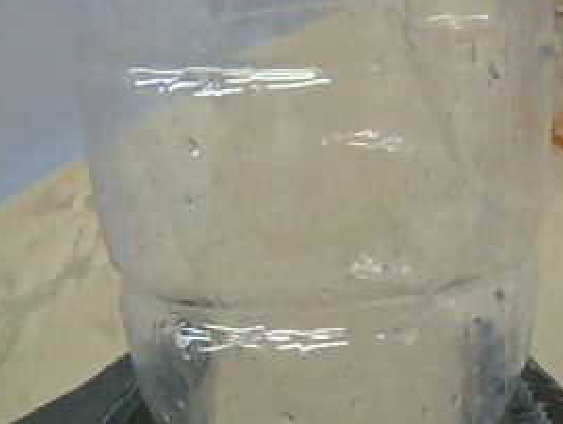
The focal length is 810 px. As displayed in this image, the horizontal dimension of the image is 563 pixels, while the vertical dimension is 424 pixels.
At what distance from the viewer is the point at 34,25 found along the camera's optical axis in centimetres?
65.9

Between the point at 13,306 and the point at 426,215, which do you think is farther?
the point at 13,306

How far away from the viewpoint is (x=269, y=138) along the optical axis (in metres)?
0.103

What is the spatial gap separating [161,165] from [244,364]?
28 mm

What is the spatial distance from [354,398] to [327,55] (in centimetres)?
4.5

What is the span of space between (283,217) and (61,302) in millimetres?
525

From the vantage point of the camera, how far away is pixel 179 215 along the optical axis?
0.106 meters

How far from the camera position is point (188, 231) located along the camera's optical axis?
106 mm

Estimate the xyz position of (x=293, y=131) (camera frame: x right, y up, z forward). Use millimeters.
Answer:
(2, 10, 102)

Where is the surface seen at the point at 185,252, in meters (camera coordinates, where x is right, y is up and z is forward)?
(-0.012, -0.005, 0.107)

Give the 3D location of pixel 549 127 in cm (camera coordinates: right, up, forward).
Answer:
(15.3, 4.8, 44.8)

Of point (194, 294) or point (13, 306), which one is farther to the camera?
point (13, 306)

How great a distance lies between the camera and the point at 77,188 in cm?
67.6

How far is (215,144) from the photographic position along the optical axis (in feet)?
0.339

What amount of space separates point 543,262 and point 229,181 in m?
0.375

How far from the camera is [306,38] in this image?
0.101 m

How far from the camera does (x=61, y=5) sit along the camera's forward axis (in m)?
0.655

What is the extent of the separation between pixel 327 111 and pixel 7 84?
630mm

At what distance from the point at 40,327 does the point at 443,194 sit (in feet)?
1.746

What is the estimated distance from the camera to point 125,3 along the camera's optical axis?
104 mm

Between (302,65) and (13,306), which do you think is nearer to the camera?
(302,65)
